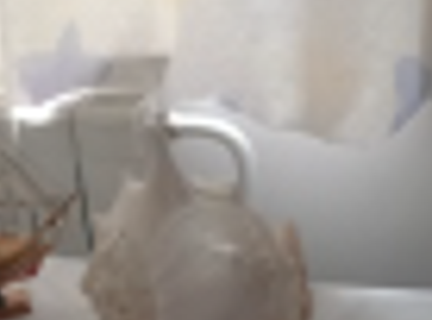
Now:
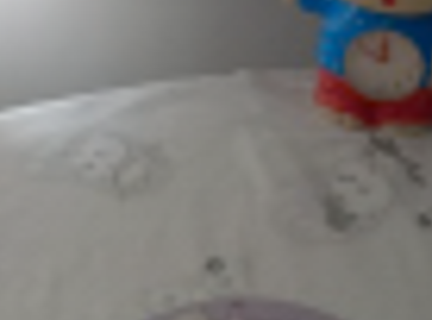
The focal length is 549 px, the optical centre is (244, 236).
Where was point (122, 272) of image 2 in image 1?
out of view
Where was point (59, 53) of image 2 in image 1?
[369, 222]
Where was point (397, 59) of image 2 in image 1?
out of view
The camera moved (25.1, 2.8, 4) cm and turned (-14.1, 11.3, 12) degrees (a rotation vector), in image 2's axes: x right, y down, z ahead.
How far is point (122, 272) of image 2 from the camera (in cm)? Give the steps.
In image 1: out of view, so can't triangulate
Depth by eye ~ 36.4 cm
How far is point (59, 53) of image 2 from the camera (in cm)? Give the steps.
In image 1: (369, 222)
Lens distortion: too large to triangulate
Depth by eye ~ 68.9 cm
